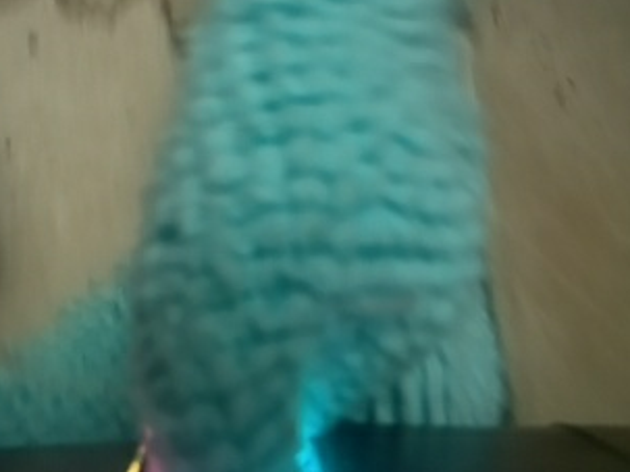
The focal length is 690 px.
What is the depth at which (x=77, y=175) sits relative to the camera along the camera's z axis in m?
0.070

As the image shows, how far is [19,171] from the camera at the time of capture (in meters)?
0.070

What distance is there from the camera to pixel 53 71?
71 mm

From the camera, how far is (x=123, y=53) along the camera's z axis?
0.072 meters

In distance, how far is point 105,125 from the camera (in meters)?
0.071
